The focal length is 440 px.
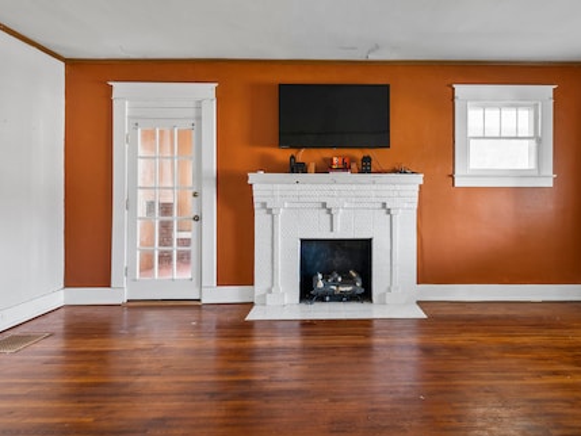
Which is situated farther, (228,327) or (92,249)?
(92,249)

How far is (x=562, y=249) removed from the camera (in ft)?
15.7

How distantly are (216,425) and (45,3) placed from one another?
3394mm

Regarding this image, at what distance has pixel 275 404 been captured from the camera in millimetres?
2647

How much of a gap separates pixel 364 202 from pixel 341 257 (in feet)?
2.35

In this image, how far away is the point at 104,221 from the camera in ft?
17.0

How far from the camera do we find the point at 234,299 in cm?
507

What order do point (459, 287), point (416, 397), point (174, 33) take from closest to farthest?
point (416, 397), point (174, 33), point (459, 287)

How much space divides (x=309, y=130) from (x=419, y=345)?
101 inches

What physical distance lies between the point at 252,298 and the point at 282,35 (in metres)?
2.83

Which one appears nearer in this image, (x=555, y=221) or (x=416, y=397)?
(x=416, y=397)

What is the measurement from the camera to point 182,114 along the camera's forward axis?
5.07m

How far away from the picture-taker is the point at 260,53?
4.68 m

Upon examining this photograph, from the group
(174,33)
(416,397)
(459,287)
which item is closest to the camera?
(416,397)

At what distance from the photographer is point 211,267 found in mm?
5074

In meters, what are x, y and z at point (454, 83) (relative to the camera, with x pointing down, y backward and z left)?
(-1.55, -4.76, -1.89)

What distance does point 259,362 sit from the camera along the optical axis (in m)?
3.31

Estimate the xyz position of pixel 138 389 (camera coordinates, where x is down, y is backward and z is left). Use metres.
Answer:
(1.07, -2.95, 0.94)

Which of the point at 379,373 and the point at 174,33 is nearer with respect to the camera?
the point at 379,373

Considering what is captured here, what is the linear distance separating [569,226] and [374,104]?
267 cm

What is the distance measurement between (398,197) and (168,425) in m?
3.18

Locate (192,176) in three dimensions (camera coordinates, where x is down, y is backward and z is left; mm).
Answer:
(-482, -5110, 1092)

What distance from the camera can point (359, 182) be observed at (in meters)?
4.72
